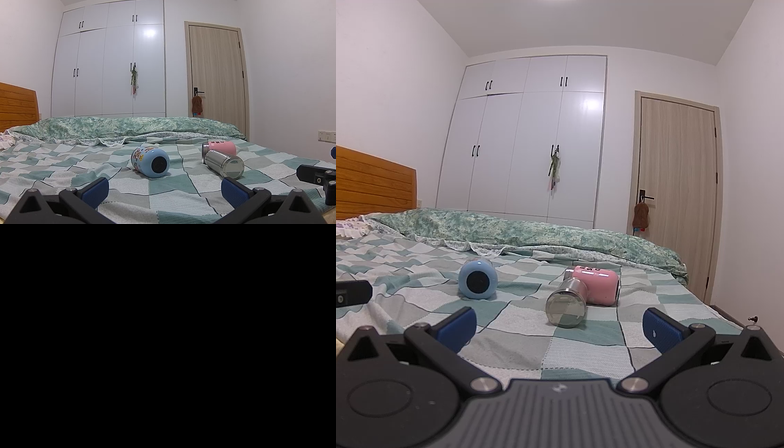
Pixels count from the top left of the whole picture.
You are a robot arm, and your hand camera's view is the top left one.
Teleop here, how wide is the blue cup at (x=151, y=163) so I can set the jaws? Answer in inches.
roughly 3.2 inches
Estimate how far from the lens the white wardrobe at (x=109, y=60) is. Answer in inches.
roughly 87.9 inches
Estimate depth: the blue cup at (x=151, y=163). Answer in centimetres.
roughly 44.6 centimetres
